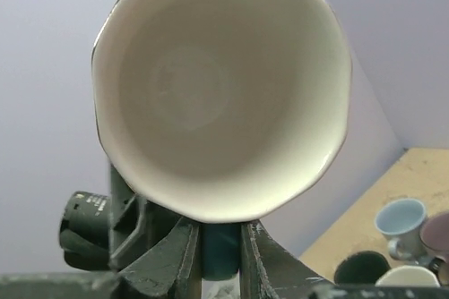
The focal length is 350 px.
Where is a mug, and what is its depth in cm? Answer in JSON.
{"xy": [400, 219], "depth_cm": 60.0}
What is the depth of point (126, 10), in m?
0.099
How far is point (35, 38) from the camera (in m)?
0.611
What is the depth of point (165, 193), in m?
0.119
